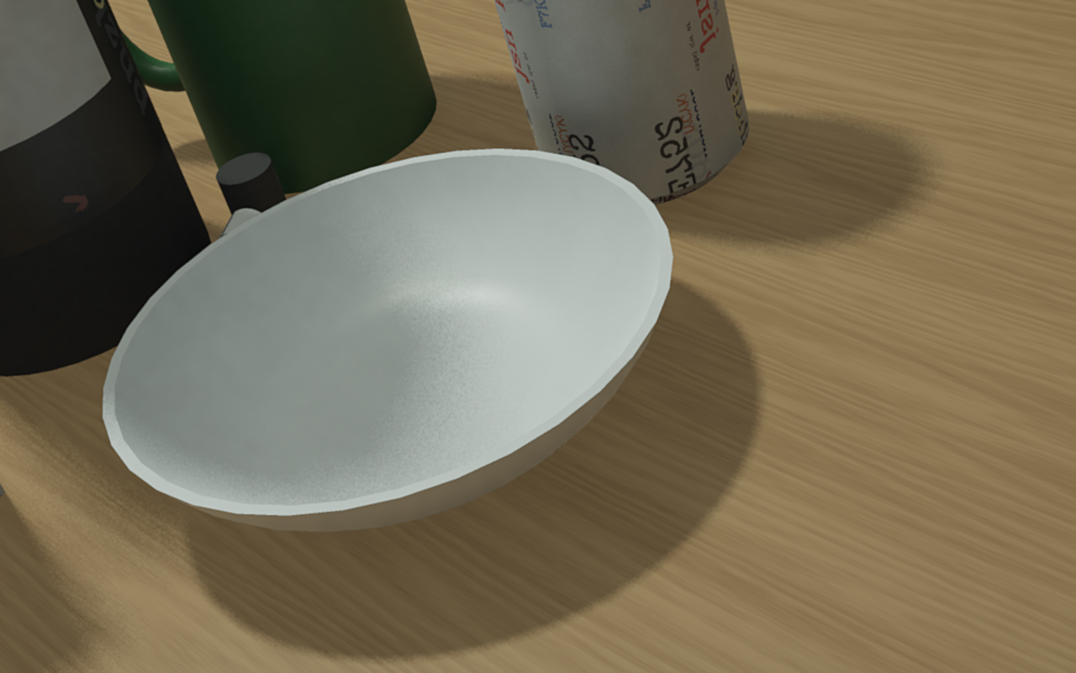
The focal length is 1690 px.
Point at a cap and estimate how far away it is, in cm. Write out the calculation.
Position in the image: (250, 183)
Opposite edges: (222, 195), (275, 174)
Span in the image = sqrt((275 - 222)**2 + (195 - 174)**2) = 57 px
Physical span ~ 1.8 cm
Distance = focal length * physical span / span in the image = 1690 * 1.8 / 57 = 53.4 cm
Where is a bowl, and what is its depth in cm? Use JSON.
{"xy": [390, 341], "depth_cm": 45.7}
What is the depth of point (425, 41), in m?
0.61
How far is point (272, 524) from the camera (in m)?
0.37
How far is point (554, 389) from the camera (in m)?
0.42
